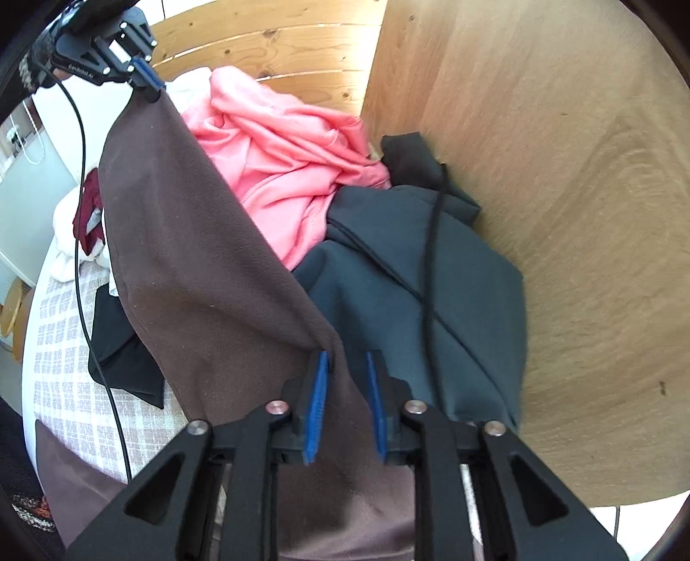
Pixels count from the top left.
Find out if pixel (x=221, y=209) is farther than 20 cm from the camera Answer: no
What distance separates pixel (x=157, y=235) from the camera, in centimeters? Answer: It's roughly 13.2 cm from the lens.
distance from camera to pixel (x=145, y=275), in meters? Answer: Close to 0.130 m.
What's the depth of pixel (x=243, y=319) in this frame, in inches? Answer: Maybe 5.2 in.
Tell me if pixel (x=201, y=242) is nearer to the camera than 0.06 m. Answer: no
